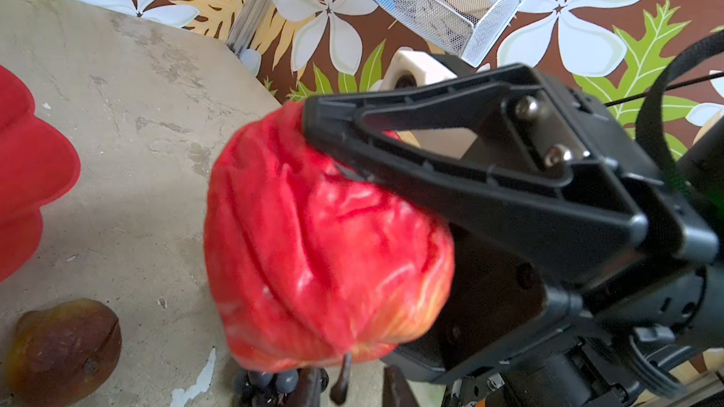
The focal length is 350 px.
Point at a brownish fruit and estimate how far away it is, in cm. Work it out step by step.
Location: (65, 352)
Opposite edges: (50, 307), (75, 402)
Span in pixels = sqrt((75 - 50)^2 + (402 - 307)^2) = 98 px
Actual span ≈ 5.0 cm
Depth = focal length * actual span / span in pixels = 350 * 5.0 / 98 = 17.9 cm
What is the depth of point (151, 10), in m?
0.63
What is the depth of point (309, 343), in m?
0.08
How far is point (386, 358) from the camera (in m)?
0.13
